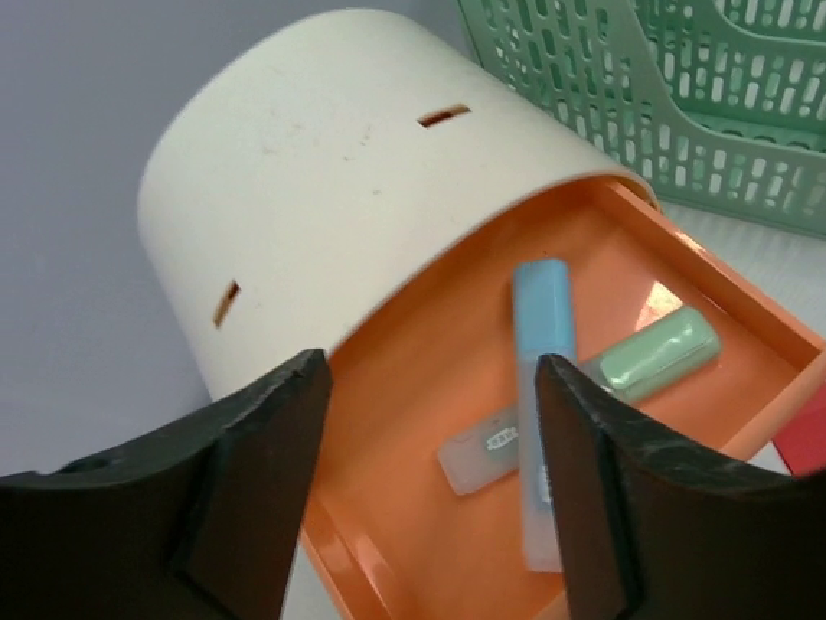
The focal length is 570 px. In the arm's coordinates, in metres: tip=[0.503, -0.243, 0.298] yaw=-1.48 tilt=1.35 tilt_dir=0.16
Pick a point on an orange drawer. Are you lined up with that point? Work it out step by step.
Orange drawer: pixel (418, 369)
Where the gripper would land if lowered straight down: (508, 437)
Gap right in the picture ≈ -0.039 m
Gap up in the picture ≈ 0.033 m
Picture right, in the arm's axes = (cos(yaw), sin(yaw)) = (cos(-1.48), sin(-1.48)) = (0.091, -0.996)
Picture up, in the arm's axes = (-sin(yaw), cos(yaw)) = (0.996, 0.091)
Move = gap right × picture right + gap up × picture up = -0.039 × (0.091, -0.996) + 0.033 × (0.996, 0.091) = (0.029, 0.042) m
Target = tip + move = (0.503, -0.243) + (0.029, 0.042) = (0.532, -0.201) m
Distance to move = √(0.029² + 0.042²) = 0.051 m
Lined up (within 0.02 m)? 0.051 ≥ 0.02, so no
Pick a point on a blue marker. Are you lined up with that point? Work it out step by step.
Blue marker: pixel (544, 312)
Where the gripper would land if lowered straight down: (508, 437)
Gap right in the picture ≈ 0.020 m
Gap up in the picture ≈ 0.044 m
Picture right, in the arm's axes = (cos(yaw), sin(yaw)) = (cos(-1.48), sin(-1.48)) = (0.091, -0.996)
Picture up, in the arm's axes = (-sin(yaw), cos(yaw)) = (0.996, 0.091)
Move = gap right × picture right + gap up × picture up = 0.020 × (0.091, -0.996) + 0.044 × (0.996, 0.091) = (0.046, -0.016) m
Target = tip + move = (0.503, -0.243) + (0.046, -0.016) = (0.549, -0.259) m
Distance to move = √(0.046² + (-0.016)²) = 0.049 m
Lined up (within 0.02 m)? 0.049 ≥ 0.02, so no
